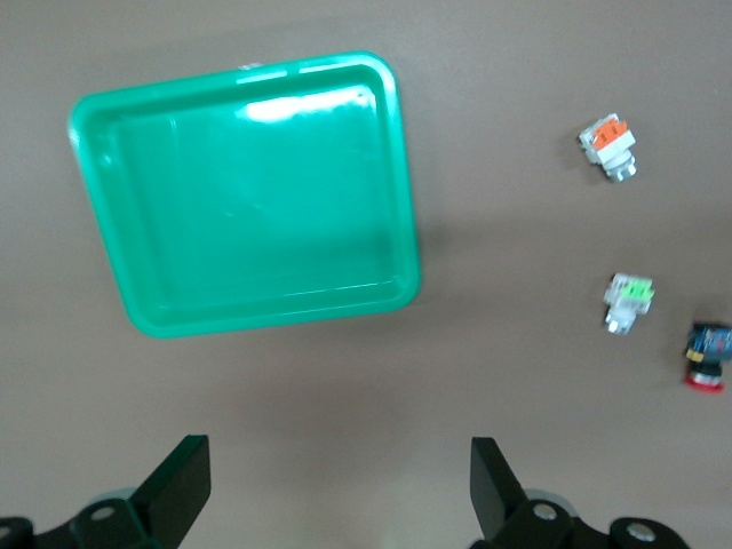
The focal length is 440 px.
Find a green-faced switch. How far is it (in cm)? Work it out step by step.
Location: (628, 302)
Edge pixels: (620, 333), (632, 276)
Size in pixels = √((632 − 620)² + (333 − 276)²) = 58 px
Real size ≈ 6.7 cm
Depth = focal length × real size / size in pixels = 440 × 6.7 / 58 = 50.8 cm
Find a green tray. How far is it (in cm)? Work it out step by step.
Location: (395, 193)
Edge pixels: (97, 221), (408, 176)
Size in pixels = √((408 − 97)² + (221 − 176)²) = 314 px
Real size ≈ 33.1 cm
Depth = focal length × real size / size in pixels = 440 × 33.1 / 314 = 46.4 cm
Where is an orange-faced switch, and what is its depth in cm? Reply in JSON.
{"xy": [607, 146], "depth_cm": 43.7}
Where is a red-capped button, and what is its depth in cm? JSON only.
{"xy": [706, 356], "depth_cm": 49.5}
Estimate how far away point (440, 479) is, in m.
0.585
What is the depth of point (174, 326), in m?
0.502
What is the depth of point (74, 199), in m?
0.490
